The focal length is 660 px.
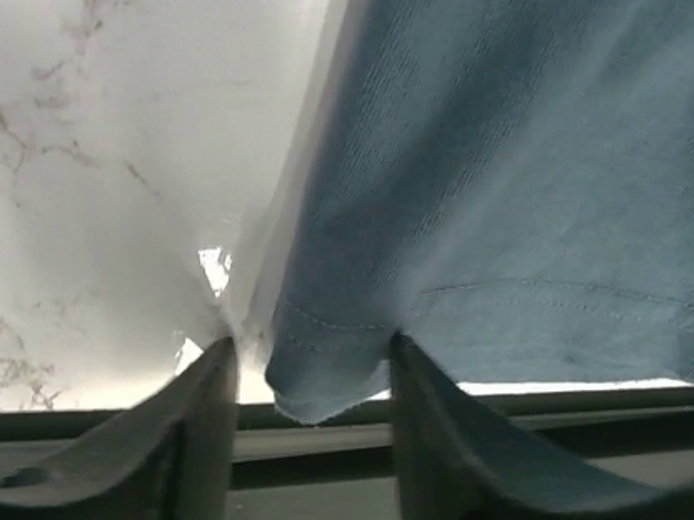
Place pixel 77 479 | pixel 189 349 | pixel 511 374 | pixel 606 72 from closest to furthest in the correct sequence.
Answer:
pixel 77 479
pixel 606 72
pixel 189 349
pixel 511 374

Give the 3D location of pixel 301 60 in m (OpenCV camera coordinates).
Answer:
(-0.008, -0.034, 0.111)

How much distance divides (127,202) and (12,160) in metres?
0.020

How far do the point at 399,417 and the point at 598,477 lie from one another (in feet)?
0.165

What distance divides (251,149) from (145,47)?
1.02 inches

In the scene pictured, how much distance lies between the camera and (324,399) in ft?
0.471

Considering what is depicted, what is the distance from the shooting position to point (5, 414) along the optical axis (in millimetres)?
141

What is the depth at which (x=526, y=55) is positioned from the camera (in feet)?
0.373

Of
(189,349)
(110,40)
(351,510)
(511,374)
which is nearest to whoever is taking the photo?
(110,40)

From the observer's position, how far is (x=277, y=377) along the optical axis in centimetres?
14.0

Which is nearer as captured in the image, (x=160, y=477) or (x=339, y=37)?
(x=160, y=477)

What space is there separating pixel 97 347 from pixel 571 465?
9.9 centimetres

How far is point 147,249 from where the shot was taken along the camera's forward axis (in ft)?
0.408

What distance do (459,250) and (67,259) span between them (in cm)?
7.9

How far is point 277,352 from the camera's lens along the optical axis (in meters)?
0.138

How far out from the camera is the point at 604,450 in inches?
9.64

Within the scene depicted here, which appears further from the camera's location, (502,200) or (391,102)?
(502,200)

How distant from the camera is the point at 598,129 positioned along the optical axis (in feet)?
0.434

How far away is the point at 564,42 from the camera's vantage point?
113mm

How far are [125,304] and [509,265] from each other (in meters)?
0.084

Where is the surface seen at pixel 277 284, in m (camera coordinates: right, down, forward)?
(-0.015, 0.005, 0.141)

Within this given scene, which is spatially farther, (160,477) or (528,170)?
(528,170)

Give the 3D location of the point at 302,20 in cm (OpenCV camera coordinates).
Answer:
(-0.7, -3.9, 10.6)
